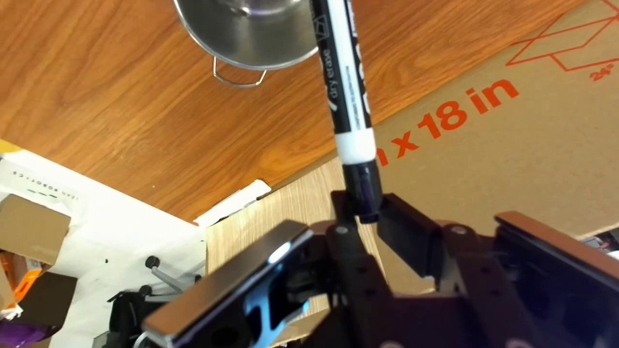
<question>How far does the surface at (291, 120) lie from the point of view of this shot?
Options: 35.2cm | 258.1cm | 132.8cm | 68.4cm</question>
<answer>35.2cm</answer>
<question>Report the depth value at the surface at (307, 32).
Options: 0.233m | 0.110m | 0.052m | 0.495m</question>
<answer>0.233m</answer>
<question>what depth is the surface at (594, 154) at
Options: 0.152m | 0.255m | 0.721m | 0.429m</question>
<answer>0.255m</answer>
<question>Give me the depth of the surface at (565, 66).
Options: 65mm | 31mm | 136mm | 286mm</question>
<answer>286mm</answer>
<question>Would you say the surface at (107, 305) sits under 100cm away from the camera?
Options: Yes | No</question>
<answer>No</answer>
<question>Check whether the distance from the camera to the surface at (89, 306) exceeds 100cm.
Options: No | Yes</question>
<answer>Yes</answer>
